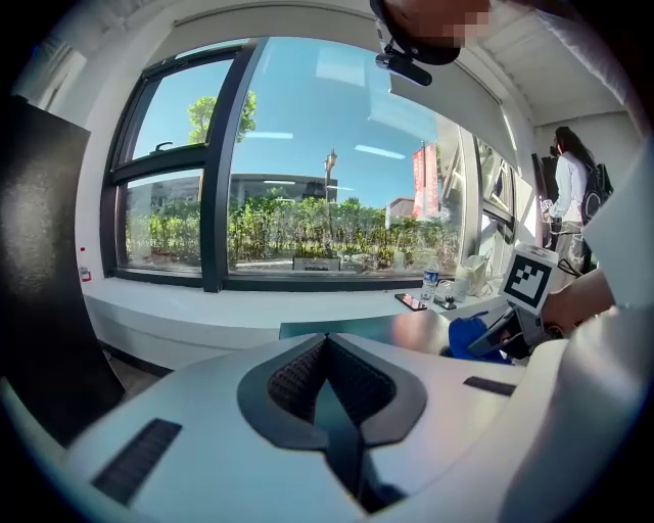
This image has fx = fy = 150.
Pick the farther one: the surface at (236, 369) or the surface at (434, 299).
The surface at (434, 299)
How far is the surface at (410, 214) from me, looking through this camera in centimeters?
88.4 cm
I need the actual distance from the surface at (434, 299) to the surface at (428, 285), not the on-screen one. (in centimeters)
13.9 cm
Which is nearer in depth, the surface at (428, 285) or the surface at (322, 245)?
The surface at (428, 285)
